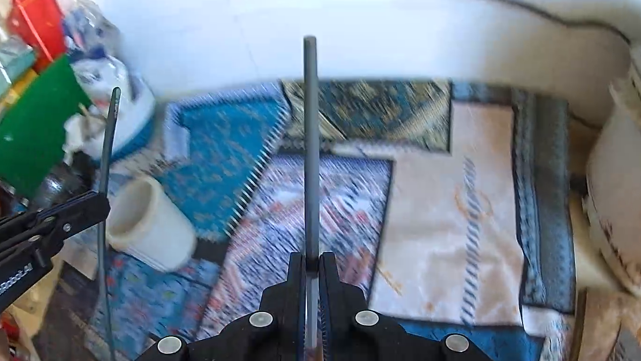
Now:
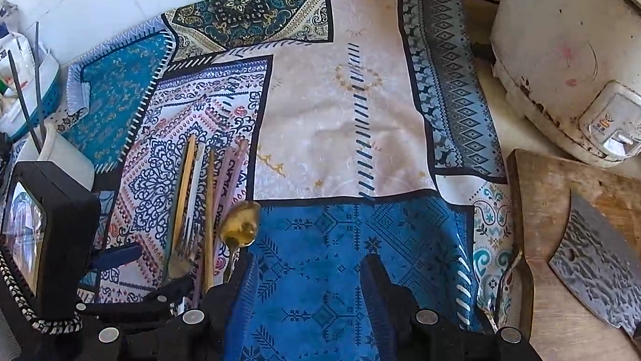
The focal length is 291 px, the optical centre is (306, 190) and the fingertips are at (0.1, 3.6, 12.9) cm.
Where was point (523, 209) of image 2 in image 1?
[582, 343]
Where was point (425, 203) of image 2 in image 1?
[512, 336]
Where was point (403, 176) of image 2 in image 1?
[500, 309]
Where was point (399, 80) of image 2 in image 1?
[506, 207]
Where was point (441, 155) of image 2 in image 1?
[531, 290]
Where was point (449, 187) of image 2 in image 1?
[530, 320]
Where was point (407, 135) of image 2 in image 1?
[507, 268]
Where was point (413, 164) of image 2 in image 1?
[509, 299]
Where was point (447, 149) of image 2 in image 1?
[536, 285]
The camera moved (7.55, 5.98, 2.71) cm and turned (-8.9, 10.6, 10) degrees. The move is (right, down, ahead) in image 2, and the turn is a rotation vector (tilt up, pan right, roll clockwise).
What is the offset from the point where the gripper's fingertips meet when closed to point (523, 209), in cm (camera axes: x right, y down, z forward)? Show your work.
Same point in image 1: (582, 343)
Lens distortion: too large to triangulate
Depth by eye ≈ 19.9 cm
Right of the camera ≈ 18.7 cm
Down from the camera ≈ 1.6 cm
Offset = (right, down, depth) − fingertips = (18.7, 1.6, 19.9) − (0.1, 3.6, 12.9) = (18.6, -2.0, 7.0) cm
Between the fingers? no
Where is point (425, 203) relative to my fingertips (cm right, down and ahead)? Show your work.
Same point in image 1: (512, 336)
Lens distortion: too large to triangulate
Depth by eye ≈ 22.2 cm
Right of the camera ≈ 9.6 cm
Down from the camera ≈ 1.0 cm
Offset = (right, down, depth) − fingertips = (9.6, 1.0, 22.2) − (0.1, 3.6, 12.9) = (9.5, -2.6, 9.3) cm
Between the fingers? no
